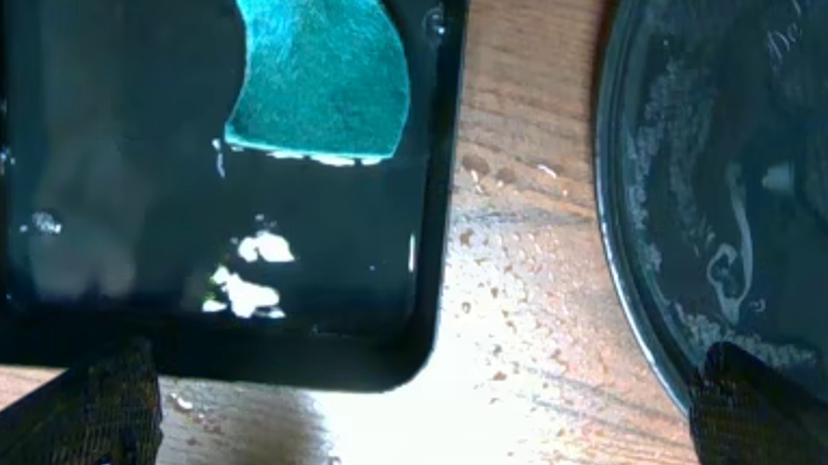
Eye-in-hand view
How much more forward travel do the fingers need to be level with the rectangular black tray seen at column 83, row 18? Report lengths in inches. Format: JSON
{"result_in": 7.7}

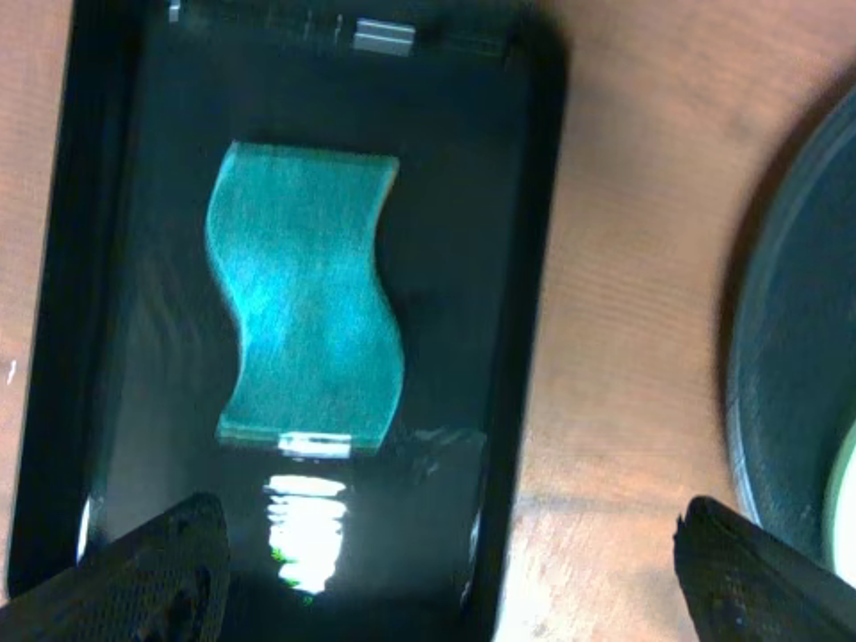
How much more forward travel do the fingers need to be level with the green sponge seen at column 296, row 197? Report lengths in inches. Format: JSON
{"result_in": 6.2}

